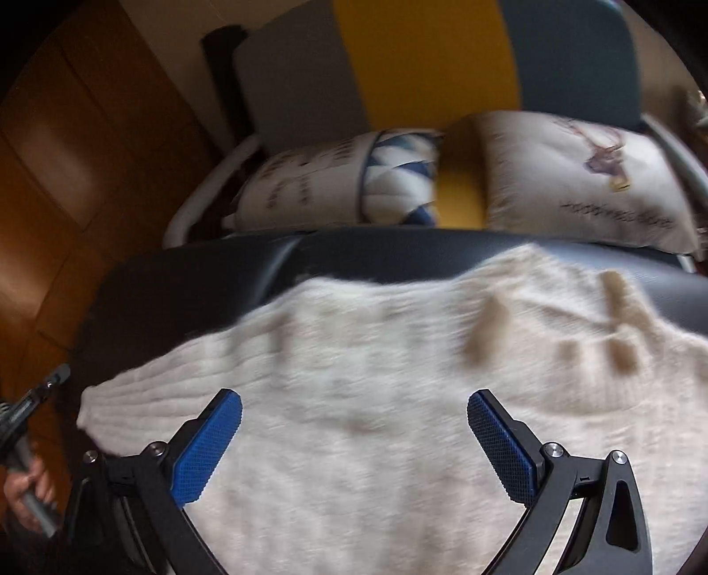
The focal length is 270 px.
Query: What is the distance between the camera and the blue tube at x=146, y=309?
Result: Not found.
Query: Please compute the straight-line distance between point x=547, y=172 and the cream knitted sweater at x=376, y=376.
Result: 45.3 cm.
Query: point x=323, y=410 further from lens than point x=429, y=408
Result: Yes.
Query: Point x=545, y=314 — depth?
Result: 13.1 cm.
